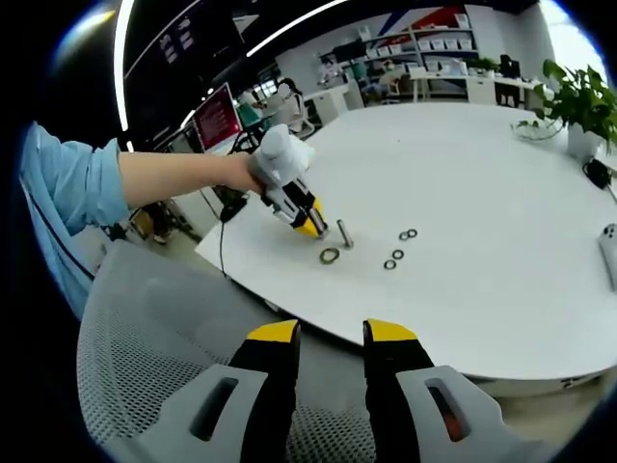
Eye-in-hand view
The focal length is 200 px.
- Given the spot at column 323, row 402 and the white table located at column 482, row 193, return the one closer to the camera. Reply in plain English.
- In the comparison between the spot at column 323, row 402 and the white table located at column 482, row 193, the closer to the camera is the spot at column 323, row 402.
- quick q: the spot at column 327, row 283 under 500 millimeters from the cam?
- Yes
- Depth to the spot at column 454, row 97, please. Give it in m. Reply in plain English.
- Looking through the camera, the spot at column 454, row 97 is about 3.067 meters away.
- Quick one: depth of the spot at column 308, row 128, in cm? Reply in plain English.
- Along the camera's viewing axis, the spot at column 308, row 128 is 244.0 centimeters out.
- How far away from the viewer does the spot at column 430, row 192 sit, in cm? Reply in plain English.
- The estimated depth of the spot at column 430, row 192 from the camera is 37.1 centimeters.
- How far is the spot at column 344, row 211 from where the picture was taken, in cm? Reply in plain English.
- The estimated depth of the spot at column 344, row 211 from the camera is 42.7 centimeters.
